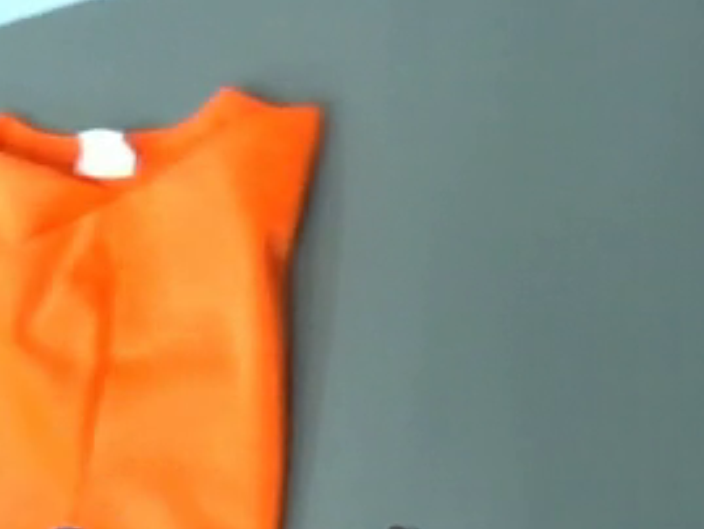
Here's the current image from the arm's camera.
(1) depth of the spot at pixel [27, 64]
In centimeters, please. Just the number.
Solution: 46.8
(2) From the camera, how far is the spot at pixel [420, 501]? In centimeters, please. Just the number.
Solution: 32.6
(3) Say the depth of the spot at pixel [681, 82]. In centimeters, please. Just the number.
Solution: 30.8
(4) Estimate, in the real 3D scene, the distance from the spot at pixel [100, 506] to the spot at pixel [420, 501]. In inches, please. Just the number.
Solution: 5.1
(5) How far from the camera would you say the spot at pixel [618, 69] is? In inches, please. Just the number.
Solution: 12.5
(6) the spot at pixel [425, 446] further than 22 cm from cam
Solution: yes
